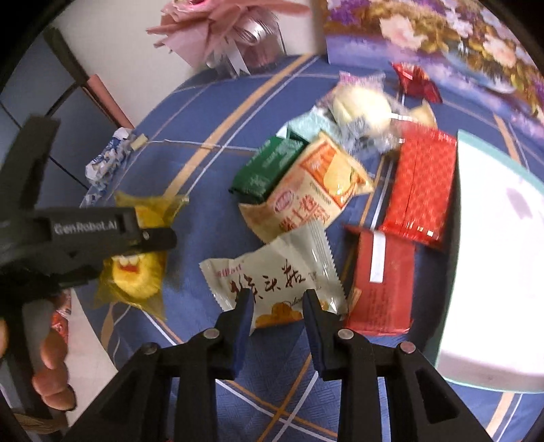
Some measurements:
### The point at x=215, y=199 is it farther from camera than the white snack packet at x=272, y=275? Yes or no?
Yes.

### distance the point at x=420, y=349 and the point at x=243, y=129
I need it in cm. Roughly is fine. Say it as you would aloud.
Thirty-one centimetres.

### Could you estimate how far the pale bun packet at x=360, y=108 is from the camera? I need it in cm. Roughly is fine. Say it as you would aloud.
Fourteen centimetres.

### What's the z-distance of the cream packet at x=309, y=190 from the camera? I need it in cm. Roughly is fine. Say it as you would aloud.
Fourteen centimetres.

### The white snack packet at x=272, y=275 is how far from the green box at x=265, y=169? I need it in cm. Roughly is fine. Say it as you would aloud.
Nine centimetres.

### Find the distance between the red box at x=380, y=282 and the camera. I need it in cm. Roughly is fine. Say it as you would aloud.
Eleven centimetres.

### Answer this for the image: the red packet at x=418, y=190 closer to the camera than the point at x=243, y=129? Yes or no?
Yes.

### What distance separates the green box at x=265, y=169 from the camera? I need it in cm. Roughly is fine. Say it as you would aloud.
Seventeen centimetres.

